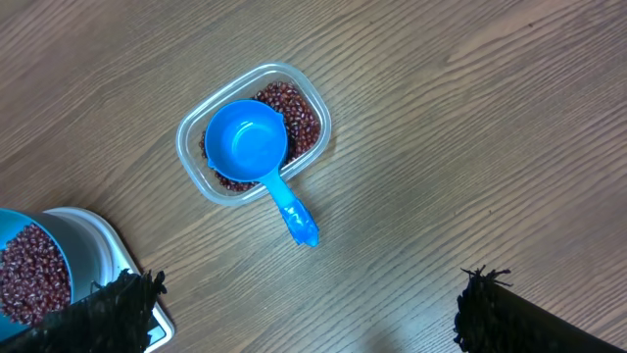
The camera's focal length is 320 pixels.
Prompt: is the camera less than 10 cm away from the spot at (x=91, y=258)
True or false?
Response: False

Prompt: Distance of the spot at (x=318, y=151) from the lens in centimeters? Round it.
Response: Close to 34 cm.

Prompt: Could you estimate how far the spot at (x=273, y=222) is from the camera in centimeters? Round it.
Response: Estimated at 41 cm.

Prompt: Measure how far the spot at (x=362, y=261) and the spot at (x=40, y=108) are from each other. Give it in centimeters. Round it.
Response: Looks like 48 cm.

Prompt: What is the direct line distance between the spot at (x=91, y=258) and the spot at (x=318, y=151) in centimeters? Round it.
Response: Roughly 28 cm.

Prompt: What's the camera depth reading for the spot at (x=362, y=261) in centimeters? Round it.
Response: That's 40 cm.

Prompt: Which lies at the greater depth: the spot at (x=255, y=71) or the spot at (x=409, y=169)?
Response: It would be the spot at (x=409, y=169).

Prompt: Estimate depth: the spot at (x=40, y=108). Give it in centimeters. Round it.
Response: I'd estimate 43 cm.

